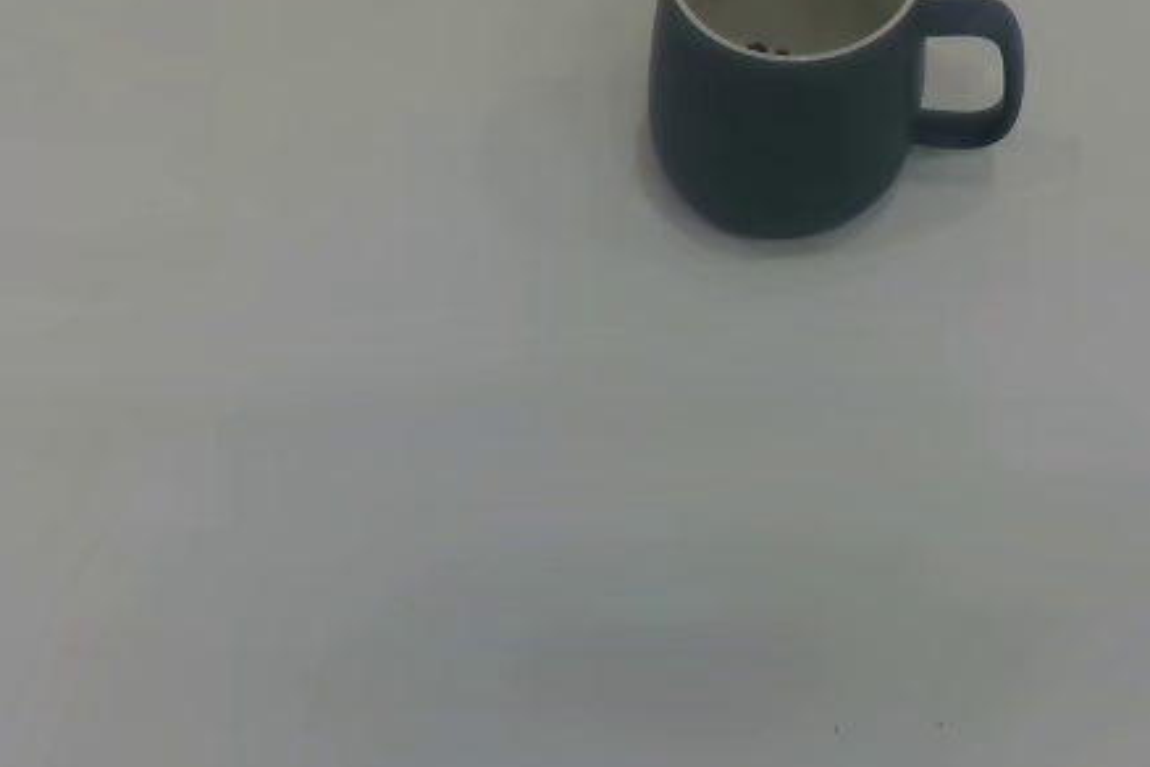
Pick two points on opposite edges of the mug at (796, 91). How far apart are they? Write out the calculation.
Real size: about 12.8 cm
Edges: (649, 91), (1022, 91)
Size in the image = 1022 - 649 = 373 px
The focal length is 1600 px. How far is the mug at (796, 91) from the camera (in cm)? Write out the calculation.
Distance from the camera = focal length * real size / size in the image = 1600 * 12.8 / 373 = 54.9 cm
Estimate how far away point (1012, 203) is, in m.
0.57
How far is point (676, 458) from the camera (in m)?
0.53
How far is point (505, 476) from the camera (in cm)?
52.5
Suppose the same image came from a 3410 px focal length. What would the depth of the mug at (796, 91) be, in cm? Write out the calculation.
Distance from the camera = focal length * real size / size in the image = 3410 * 12.8 / 373 = 117.0 cm
